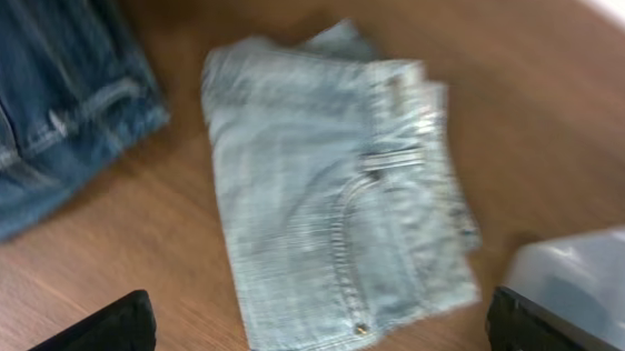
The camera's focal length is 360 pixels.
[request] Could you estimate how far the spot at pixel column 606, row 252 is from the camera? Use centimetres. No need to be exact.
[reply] Around 28 cm.
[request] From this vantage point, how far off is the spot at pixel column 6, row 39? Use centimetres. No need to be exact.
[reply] Around 24 cm.
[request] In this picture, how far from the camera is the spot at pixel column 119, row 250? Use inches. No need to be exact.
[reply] Around 11 in.
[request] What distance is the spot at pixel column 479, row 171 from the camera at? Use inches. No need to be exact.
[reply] Around 13 in.
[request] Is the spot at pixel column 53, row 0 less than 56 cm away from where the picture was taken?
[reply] Yes.
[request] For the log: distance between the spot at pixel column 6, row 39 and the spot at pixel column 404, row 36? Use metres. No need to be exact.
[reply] Around 0.31 m.
